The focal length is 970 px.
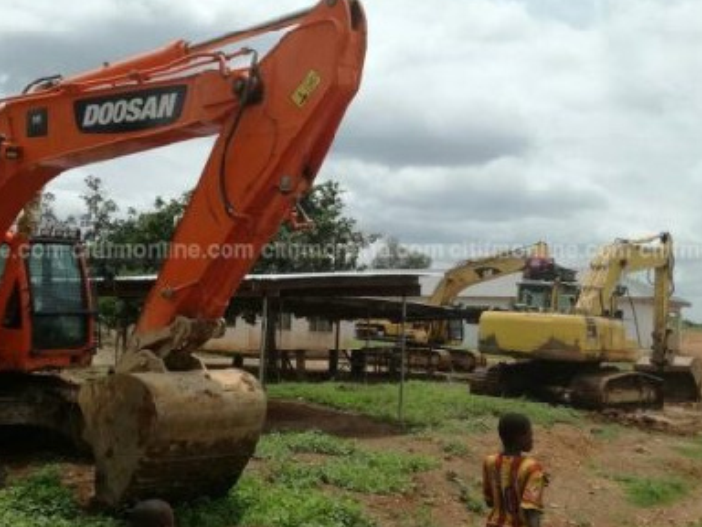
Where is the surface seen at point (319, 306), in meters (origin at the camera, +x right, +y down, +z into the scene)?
(-0.74, 0.99, 22.41)

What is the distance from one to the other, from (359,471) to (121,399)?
12.4ft

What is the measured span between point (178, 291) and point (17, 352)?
3.67 meters

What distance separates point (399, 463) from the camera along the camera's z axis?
10632 mm

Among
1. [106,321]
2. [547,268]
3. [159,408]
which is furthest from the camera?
[106,321]

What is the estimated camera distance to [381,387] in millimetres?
19676

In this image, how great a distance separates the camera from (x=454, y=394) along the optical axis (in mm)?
18001

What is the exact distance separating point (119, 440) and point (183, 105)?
2635 mm

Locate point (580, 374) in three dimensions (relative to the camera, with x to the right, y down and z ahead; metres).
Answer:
(4.56, 2.21, 19.70)

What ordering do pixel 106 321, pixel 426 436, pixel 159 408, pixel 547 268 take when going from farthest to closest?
pixel 106 321, pixel 547 268, pixel 426 436, pixel 159 408

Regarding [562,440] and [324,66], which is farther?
[562,440]

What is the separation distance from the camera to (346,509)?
8100 millimetres

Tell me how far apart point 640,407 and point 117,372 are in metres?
15.7

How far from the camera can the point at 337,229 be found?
40953mm

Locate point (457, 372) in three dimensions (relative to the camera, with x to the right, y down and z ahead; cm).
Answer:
(334, 342, 3075)

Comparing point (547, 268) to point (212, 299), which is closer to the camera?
point (212, 299)

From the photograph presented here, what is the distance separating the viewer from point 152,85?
25.4ft

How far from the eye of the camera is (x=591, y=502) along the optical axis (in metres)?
11.1

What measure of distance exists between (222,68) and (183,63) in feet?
1.94

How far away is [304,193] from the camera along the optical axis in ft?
23.0

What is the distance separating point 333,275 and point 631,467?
5.09 m

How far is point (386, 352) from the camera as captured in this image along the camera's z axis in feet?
90.0

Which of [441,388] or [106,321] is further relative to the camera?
[106,321]
